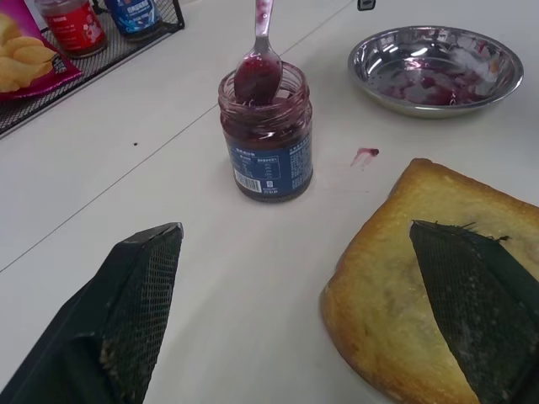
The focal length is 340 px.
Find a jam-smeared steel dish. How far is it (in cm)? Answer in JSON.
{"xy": [434, 66], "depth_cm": 31.9}
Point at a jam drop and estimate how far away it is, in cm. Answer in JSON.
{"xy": [375, 152], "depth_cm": 26.0}
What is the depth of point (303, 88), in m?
0.194
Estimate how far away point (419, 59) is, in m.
0.327
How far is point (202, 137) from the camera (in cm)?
29.6
